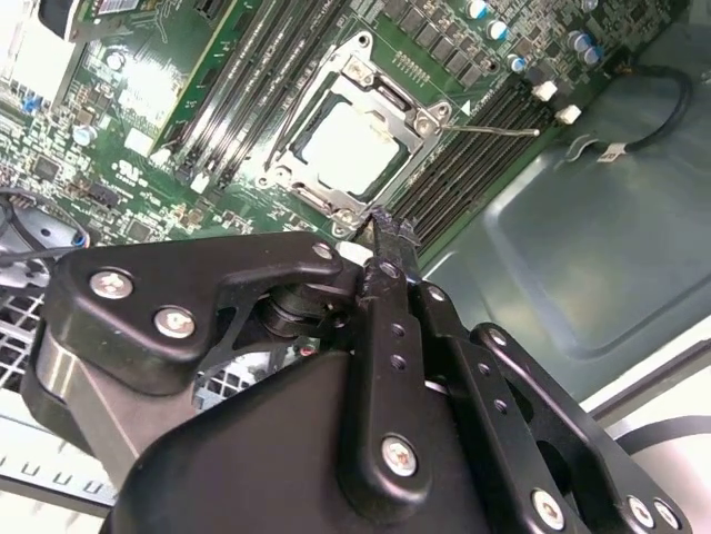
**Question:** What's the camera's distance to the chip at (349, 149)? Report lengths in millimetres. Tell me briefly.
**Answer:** I'd estimate 241 mm.

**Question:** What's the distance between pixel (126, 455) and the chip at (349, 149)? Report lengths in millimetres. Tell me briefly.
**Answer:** approx 204 mm

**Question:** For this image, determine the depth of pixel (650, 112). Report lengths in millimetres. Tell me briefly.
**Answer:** Estimated at 206 mm.

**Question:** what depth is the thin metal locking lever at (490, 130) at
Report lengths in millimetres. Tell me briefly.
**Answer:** Roughly 242 mm from the viewpoint.

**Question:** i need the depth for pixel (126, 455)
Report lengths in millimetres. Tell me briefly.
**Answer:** It's about 61 mm away.

